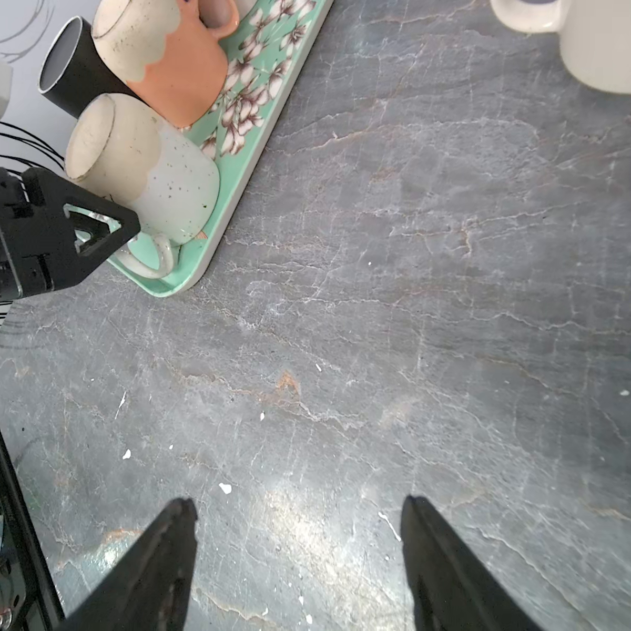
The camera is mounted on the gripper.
**Question:** In a list sorted by decreasing x-coordinate, would an object exactly at the image centre come before or after the peach-and-cream mug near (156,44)?
A) after B) before
**Answer:** B

**Question:** If you push the peach-and-cream mug toward the centre of the photo, on which side of it are you, right or left?
A) right B) left
**Answer:** B

